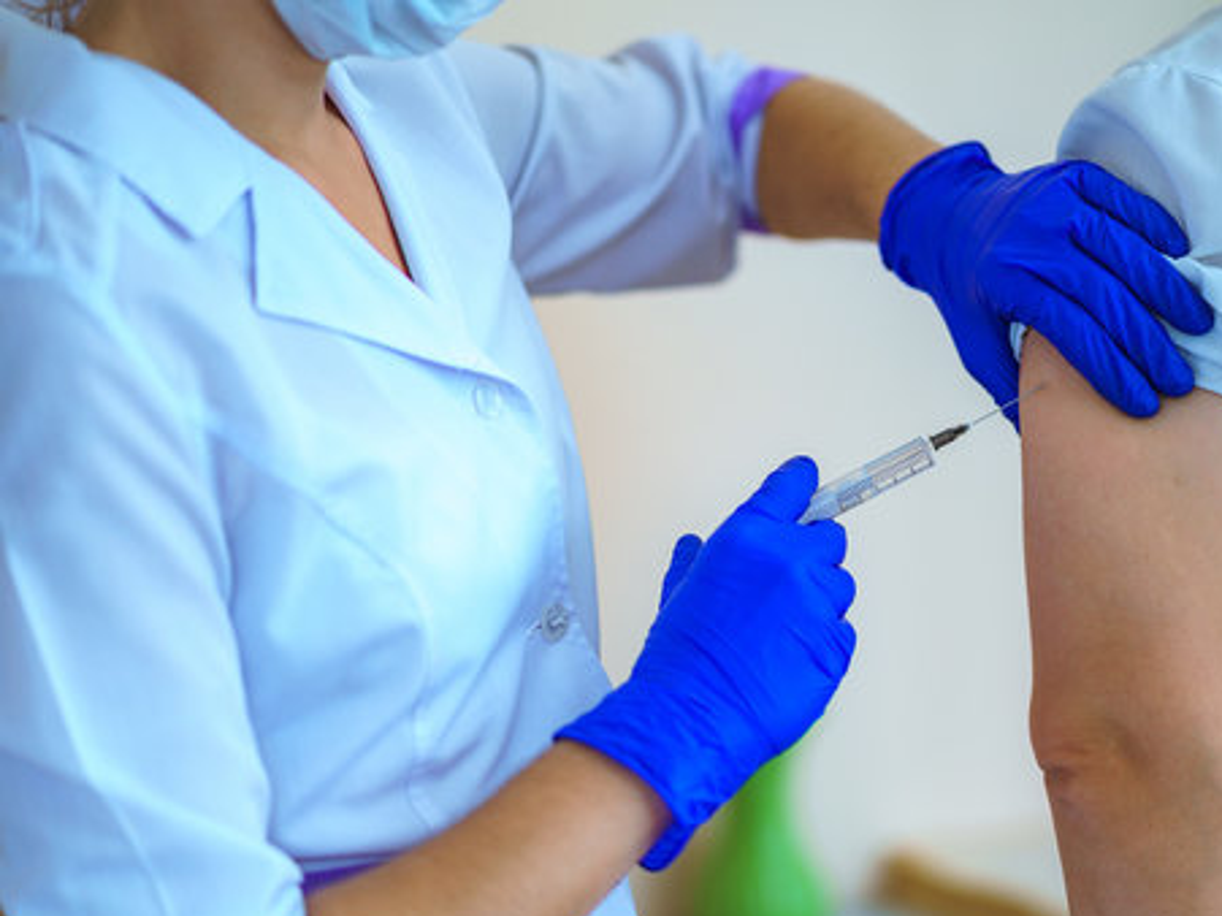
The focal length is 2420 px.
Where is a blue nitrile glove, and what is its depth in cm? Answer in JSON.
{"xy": [732, 654], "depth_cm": 111.3}
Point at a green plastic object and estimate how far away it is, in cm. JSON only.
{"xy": [760, 873], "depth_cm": 191.4}
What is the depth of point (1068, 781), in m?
1.091
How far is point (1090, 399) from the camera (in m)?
1.123
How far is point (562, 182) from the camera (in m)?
1.394
